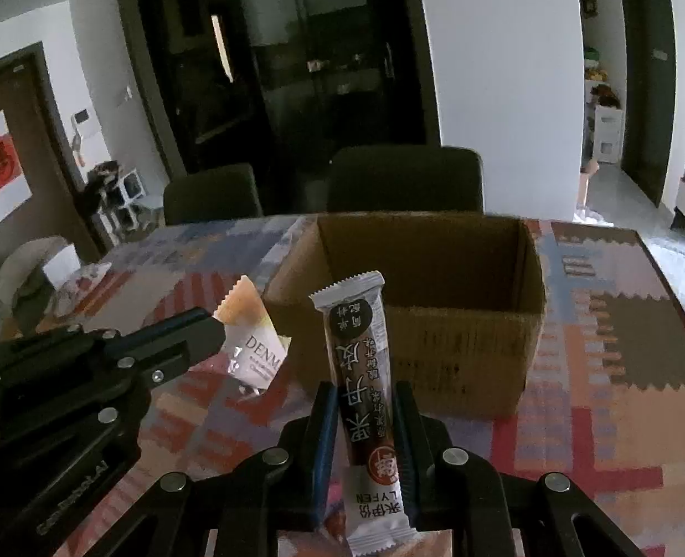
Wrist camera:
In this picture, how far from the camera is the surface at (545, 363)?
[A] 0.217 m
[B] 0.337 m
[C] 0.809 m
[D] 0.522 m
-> B
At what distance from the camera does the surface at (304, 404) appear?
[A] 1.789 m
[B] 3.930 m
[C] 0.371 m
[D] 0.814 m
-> C
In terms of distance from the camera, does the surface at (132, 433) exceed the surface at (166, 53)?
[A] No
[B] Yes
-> A
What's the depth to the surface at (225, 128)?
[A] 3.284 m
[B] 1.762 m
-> B
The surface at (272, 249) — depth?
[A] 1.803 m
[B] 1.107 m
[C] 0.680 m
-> C
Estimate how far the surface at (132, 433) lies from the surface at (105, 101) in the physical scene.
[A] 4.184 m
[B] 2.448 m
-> B
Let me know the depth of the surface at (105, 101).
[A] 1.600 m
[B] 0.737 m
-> A
